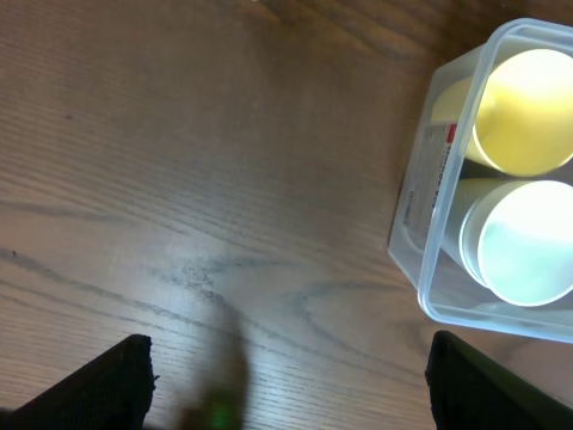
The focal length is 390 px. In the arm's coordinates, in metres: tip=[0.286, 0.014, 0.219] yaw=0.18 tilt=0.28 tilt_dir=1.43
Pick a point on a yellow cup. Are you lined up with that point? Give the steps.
Yellow cup: at (535, 118)
Spot straight below the gripper: (256, 202)
Offset right in the image ~ 0.194 m
Offset up in the image ~ 0.068 m
Image right, in the arm's axes = (cos(yaw), sin(yaw)) = (cos(0.18), sin(0.18)) = (0.984, 0.179)
Image up, in the arm's axes = (-sin(yaw), cos(yaw)) = (-0.179, 0.984)
Move = offset right * image right + offset up * image up = 0.194 * (0.984, 0.179) + 0.068 * (-0.179, 0.984) = (0.179, 0.102) m
Target = tip + move = (0.286, 0.014) + (0.179, 0.102) = (0.465, 0.116) m
Length of the move = sqrt(0.179**2 + 0.102**2) = 0.206 m
Lined up (within 0.02 m)? 0.206 >= 0.02, so no
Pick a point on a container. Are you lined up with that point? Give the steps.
Container: at (474, 300)
Spot straight below the gripper: (256, 202)
Offset right in the image ~ 0.154 m
Offset up in the image ~ -0.059 m
Image right, in the arm's axes = (cos(yaw), sin(yaw)) = (cos(0.18), sin(0.18)) = (0.984, 0.179)
Image up, in the arm's axes = (-sin(yaw), cos(yaw)) = (-0.179, 0.984)
Move = offset right * image right + offset up * image up = 0.154 * (0.984, 0.179) + (-0.059) * (-0.179, 0.984) = (0.162, -0.030) m
Target = tip + move = (0.286, 0.014) + (0.162, -0.030) = (0.448, -0.016) m
Length of the move = sqrt(0.162**2 + (-0.030)**2) = 0.165 m
Lined up (within 0.02 m)? 0.165 >= 0.02, so no
